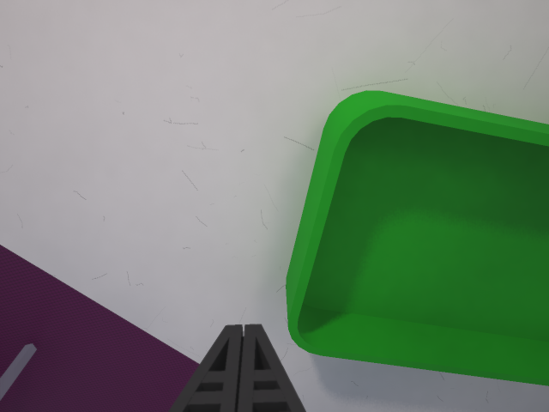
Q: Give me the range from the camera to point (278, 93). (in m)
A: About 0.221 m
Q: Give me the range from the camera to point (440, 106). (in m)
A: About 0.205 m
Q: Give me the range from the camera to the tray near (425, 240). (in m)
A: About 0.262 m
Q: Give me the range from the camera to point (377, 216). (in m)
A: About 0.254 m
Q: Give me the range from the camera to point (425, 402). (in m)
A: About 0.339 m
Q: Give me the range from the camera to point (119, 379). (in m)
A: About 1.554 m
